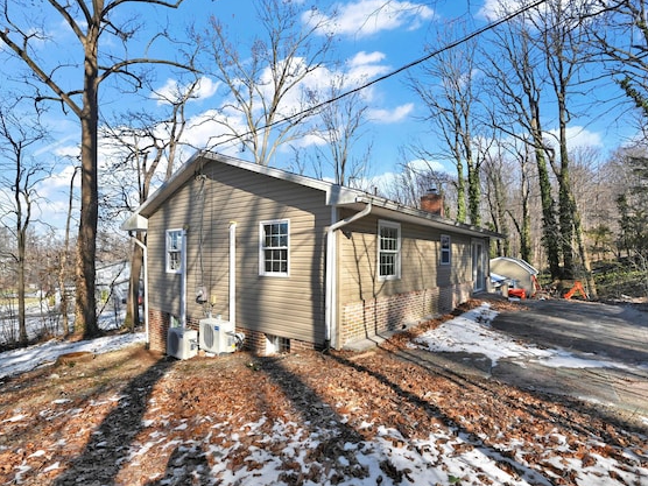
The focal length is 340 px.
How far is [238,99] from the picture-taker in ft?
65.7

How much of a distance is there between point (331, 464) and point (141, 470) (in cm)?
166

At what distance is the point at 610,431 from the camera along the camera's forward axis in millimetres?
3244

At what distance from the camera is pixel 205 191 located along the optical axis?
9.46 meters

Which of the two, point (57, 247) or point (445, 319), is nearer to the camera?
point (445, 319)

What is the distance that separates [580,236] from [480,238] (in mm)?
5514

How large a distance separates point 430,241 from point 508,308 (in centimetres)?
430

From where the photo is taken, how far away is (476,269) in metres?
14.5

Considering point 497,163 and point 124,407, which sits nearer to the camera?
point 124,407

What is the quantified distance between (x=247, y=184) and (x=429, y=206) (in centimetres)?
666

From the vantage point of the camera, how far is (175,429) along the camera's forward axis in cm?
371

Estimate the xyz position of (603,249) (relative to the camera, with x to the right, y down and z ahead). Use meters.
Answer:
(20.33, 0.53, 23.32)

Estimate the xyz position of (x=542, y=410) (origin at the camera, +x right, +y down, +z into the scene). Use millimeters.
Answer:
(2611, 2004, 3790)

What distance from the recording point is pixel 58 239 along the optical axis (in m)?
18.7

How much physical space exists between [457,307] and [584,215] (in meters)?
27.5

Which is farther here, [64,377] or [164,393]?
[64,377]

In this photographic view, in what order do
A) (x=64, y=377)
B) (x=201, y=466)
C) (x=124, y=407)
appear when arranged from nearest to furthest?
(x=201, y=466) → (x=124, y=407) → (x=64, y=377)

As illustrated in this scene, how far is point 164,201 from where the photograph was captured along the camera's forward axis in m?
11.0

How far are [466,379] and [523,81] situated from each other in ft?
63.5

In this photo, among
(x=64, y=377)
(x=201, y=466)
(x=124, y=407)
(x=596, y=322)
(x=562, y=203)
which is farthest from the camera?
(x=562, y=203)

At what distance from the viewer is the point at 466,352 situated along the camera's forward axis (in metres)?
6.34

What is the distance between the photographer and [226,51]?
1986cm

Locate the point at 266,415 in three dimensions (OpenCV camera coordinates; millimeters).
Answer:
(-662, 2020, 3905)
